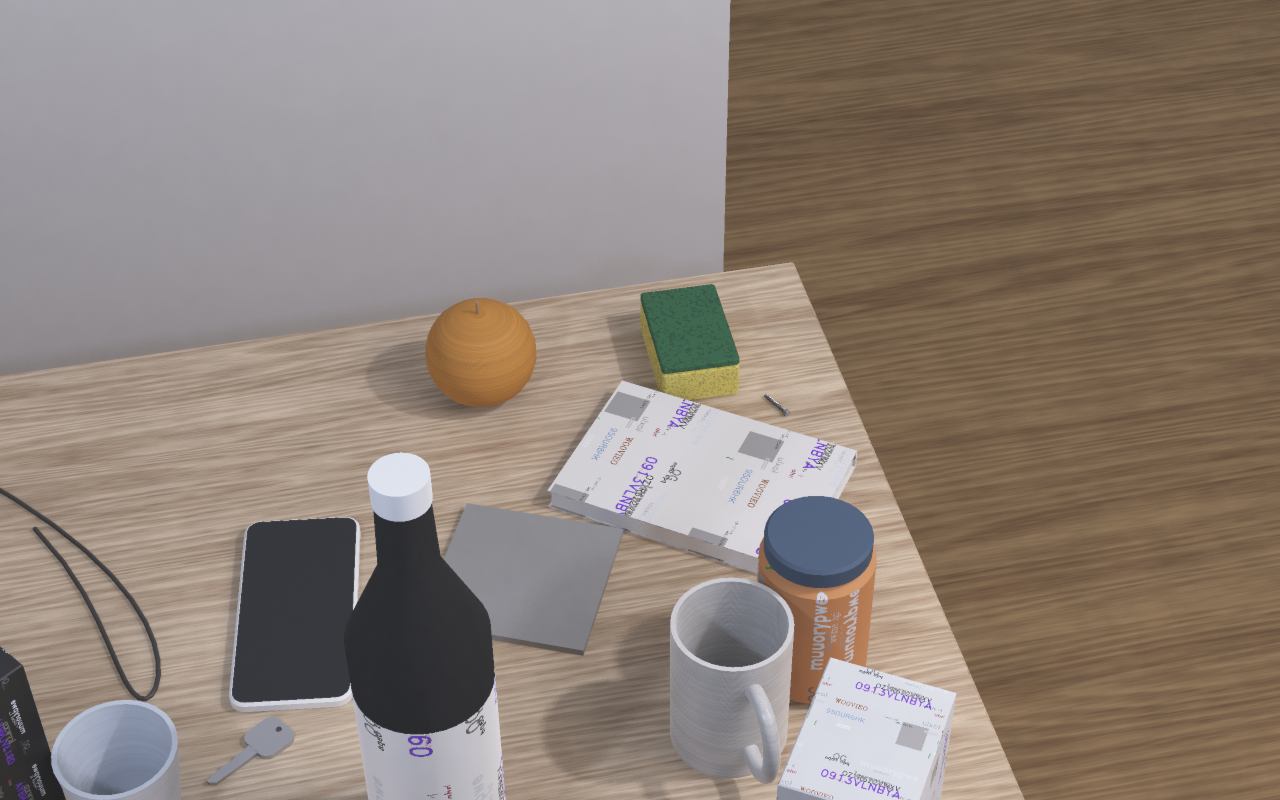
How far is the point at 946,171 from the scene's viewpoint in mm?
2724

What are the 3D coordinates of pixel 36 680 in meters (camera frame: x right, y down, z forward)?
(-0.375, 0.174, 1.300)

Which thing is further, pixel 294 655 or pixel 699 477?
pixel 699 477

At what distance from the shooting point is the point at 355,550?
4.489 feet

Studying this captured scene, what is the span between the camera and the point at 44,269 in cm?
175.7

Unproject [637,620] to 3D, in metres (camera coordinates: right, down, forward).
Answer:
(-0.002, 0.140, 1.333)

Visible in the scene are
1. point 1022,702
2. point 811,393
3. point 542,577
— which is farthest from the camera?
point 1022,702

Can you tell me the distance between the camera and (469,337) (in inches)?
56.42

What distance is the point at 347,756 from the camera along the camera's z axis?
1255 millimetres

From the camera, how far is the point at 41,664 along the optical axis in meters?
1.309

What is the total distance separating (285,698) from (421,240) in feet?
2.073

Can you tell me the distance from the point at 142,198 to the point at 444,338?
420mm

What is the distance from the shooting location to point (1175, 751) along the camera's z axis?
6.663ft

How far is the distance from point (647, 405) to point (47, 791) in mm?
494

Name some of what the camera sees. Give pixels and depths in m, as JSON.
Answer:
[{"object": "book", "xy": [693, 474], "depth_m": 1.407}, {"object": "key", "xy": [257, 745], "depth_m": 1.257}]

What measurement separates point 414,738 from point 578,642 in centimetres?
24.6

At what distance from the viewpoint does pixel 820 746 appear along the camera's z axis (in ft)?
3.462

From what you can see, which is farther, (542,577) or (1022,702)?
(1022,702)
